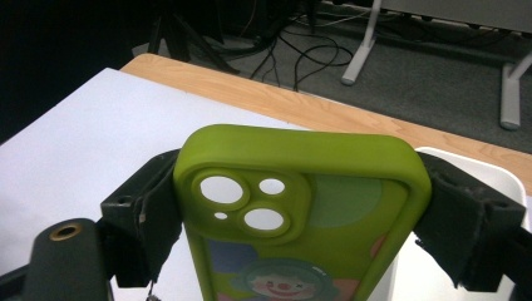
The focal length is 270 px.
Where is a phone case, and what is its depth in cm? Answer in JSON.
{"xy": [304, 201], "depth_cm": 7.6}
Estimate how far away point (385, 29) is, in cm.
176.1
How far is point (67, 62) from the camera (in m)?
1.085
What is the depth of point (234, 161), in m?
0.070
